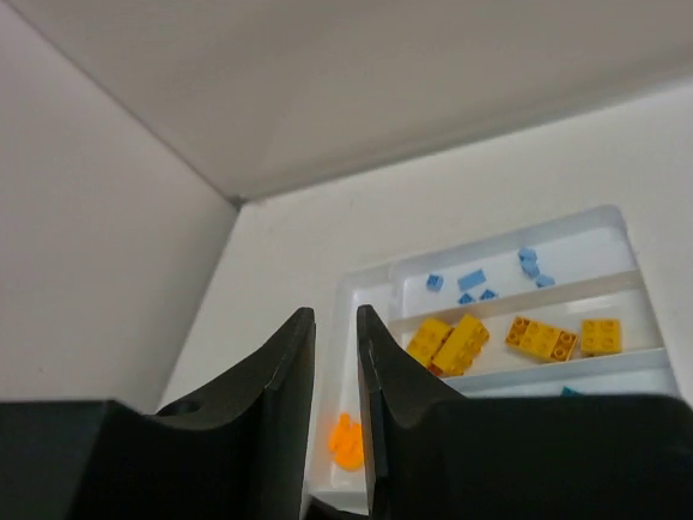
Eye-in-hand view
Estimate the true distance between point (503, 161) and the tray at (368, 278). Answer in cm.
24.0
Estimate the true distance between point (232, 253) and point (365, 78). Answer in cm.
40.8
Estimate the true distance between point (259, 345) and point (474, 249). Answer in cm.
35.0
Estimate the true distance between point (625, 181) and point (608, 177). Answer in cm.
1.9
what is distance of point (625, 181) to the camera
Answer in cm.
51.2
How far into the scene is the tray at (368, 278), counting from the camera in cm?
62.3
